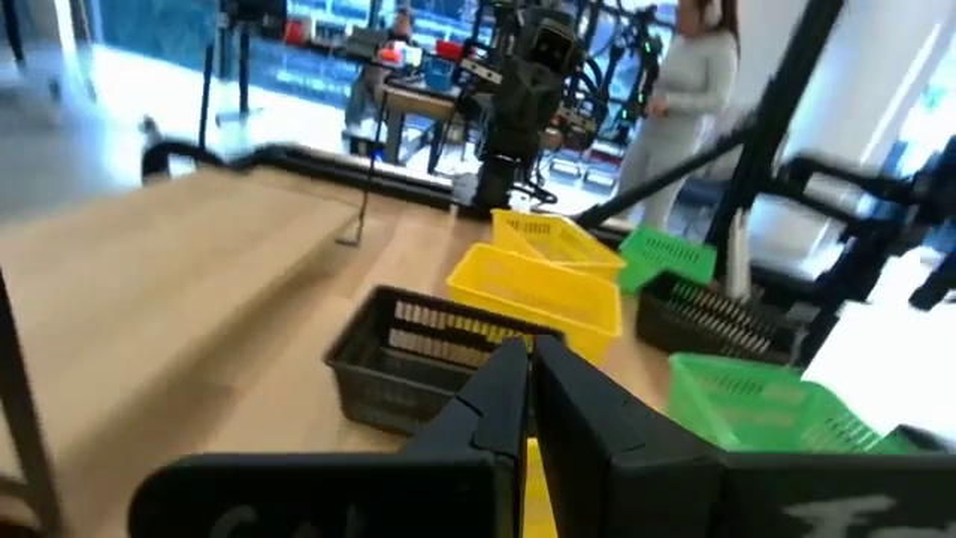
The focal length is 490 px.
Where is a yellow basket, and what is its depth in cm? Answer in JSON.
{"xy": [505, 283], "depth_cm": 50.1}
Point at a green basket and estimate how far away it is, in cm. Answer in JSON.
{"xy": [744, 404], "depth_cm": 41.4}
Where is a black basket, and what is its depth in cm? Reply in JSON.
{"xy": [714, 331], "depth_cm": 50.4}
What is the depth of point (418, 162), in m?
3.106
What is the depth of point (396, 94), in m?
1.980
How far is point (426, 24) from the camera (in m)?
4.197
